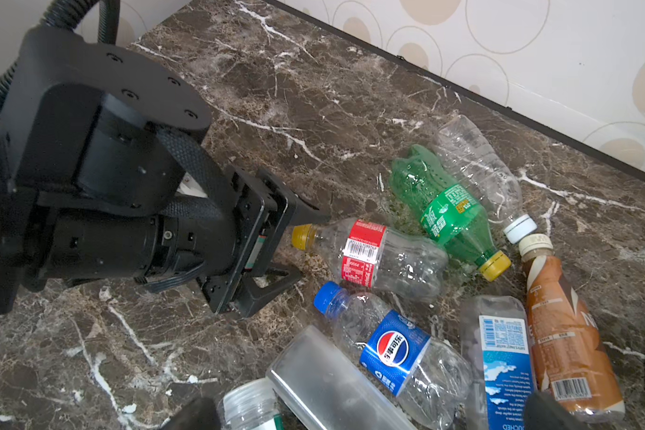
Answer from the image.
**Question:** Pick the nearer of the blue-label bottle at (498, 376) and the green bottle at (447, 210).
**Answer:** the blue-label bottle

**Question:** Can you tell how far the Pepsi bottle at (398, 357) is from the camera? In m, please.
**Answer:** ~0.263 metres

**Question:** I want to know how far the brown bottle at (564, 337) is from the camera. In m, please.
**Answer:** ~0.273 metres

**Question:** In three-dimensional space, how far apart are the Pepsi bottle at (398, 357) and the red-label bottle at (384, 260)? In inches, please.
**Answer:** ~3.3 inches

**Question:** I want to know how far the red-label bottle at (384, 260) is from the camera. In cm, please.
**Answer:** ~30.2 centimetres

